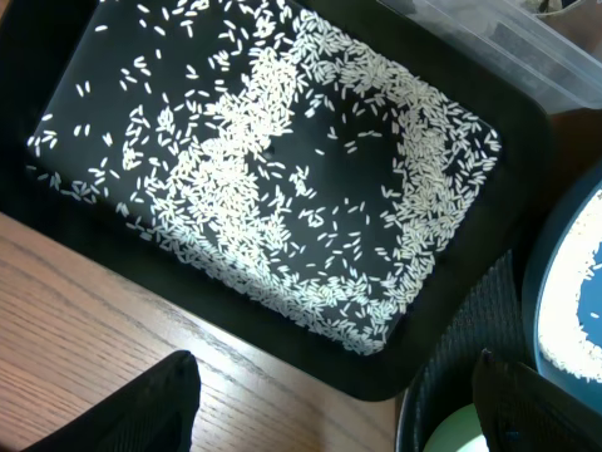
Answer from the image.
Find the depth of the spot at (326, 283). around 256 mm
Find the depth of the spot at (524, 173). around 230 mm
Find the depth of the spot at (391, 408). around 268 mm
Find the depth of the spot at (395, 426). around 268 mm
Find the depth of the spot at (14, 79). around 230 mm
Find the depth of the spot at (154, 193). around 253 mm
